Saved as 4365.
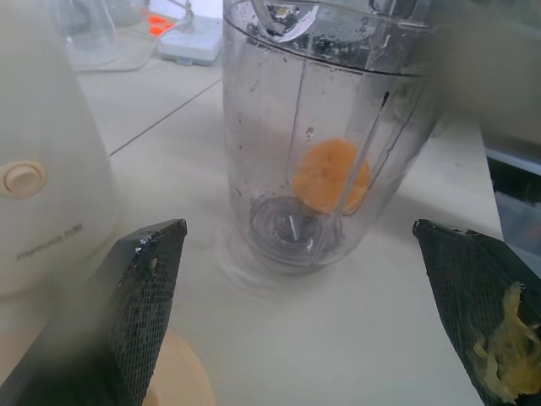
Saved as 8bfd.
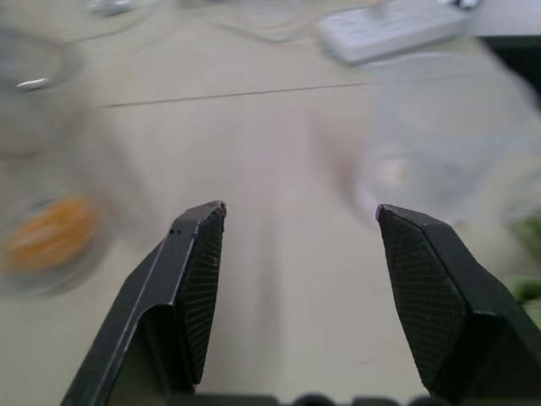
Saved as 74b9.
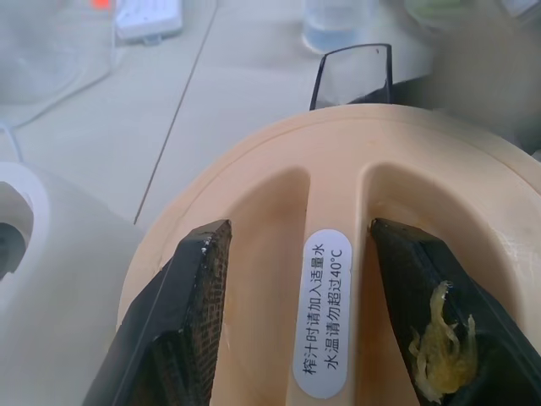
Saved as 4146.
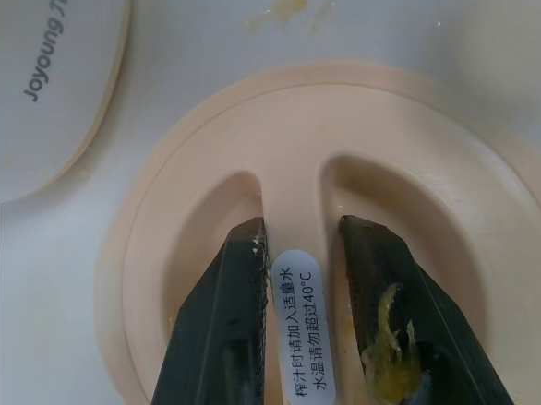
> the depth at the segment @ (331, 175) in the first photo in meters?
0.160 m
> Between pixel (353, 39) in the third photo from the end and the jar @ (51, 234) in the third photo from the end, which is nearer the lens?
the jar @ (51, 234) in the third photo from the end
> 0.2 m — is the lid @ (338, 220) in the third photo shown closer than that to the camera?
yes
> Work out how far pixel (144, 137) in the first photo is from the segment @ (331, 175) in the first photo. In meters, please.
0.247 m
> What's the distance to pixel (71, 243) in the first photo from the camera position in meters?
0.213 m
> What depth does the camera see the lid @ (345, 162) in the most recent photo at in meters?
0.097 m
